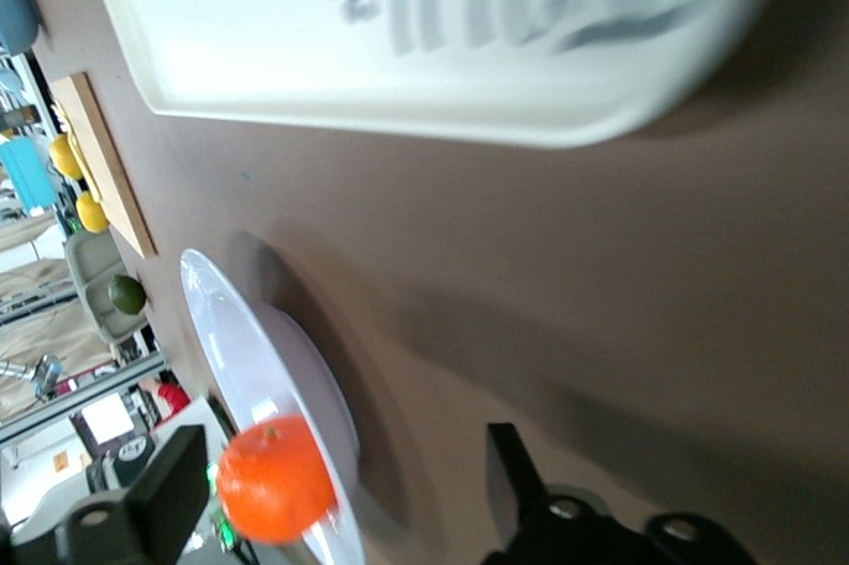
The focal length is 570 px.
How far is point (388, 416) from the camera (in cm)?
27.4
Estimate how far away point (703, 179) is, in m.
0.100
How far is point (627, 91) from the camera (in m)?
0.095
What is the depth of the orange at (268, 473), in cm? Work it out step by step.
Physical span ≈ 6.5 cm
Endpoints: (249, 430), (298, 538)
Apparent span = √((298 - 249)² + (538 - 430)²) = 119 px
Distance from the camera = focal length · physical span / apparent span = 570 · 6.5 / 119 = 31.1 cm
